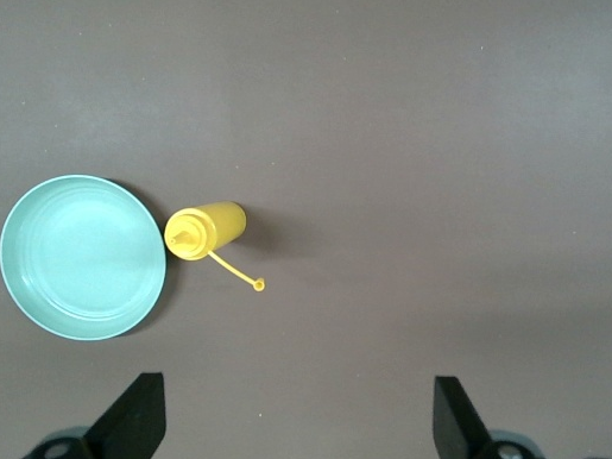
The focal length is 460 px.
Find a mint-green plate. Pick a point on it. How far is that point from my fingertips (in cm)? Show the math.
Where the fingertips would meet: at (303, 385), depth ≈ 16.4 cm
Mint-green plate: at (83, 258), depth ≈ 55.9 cm
Ahead = object depth − fingertip depth = 55.9 − 16.4 = 39.5 cm
Right of the fingertips ≈ -29.5 cm
Down from the fingertips ≈ -1.1 cm
Total distance = √(ahead² + right² + down²) = √(39.5² + (-29.5)² + (-1.1)²) = 49.3 cm
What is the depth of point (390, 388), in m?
0.573
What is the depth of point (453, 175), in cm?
54.4
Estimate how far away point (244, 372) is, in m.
0.575
